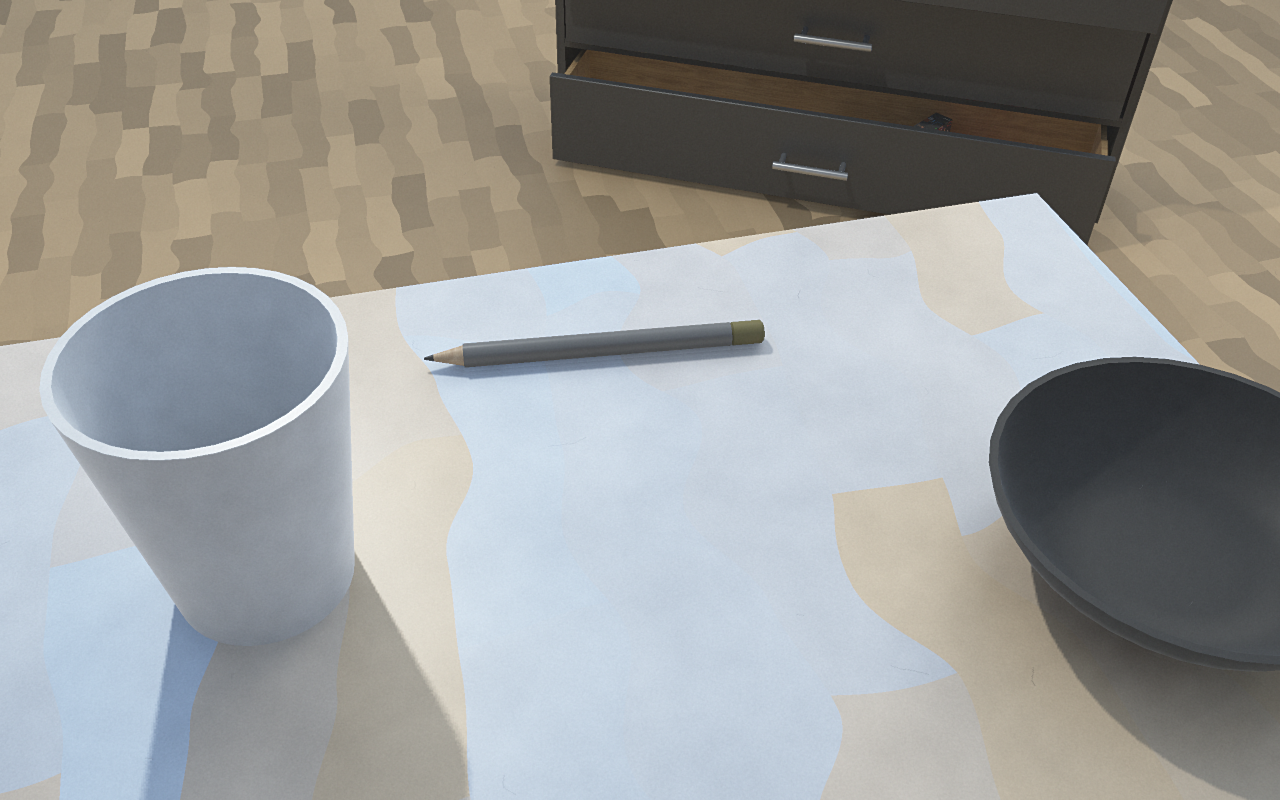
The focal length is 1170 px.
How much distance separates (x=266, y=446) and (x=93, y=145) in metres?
1.695

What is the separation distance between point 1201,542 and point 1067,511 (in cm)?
4.6

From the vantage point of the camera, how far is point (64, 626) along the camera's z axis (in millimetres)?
382

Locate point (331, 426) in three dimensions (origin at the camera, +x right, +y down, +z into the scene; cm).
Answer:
(-8.8, 0.8, 33.3)

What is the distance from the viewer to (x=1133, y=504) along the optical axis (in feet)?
1.390

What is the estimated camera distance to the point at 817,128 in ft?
5.245

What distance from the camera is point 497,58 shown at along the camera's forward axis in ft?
6.619

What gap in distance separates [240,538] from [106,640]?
0.273 feet

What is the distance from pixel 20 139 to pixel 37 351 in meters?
1.536

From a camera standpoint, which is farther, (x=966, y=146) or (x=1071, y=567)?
(x=966, y=146)

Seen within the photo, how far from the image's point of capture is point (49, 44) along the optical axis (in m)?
2.028

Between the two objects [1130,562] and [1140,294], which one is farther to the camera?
[1140,294]

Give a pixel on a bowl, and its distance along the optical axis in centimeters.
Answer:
[1151,503], 42.4 centimeters

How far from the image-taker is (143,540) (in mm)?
338

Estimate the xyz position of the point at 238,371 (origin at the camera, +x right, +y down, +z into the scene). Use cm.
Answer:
(-13.1, -0.9, 38.1)

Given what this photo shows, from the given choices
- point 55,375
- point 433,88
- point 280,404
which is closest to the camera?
point 55,375

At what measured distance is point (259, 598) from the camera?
35.8 cm

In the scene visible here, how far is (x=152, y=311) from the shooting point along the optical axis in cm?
35.9
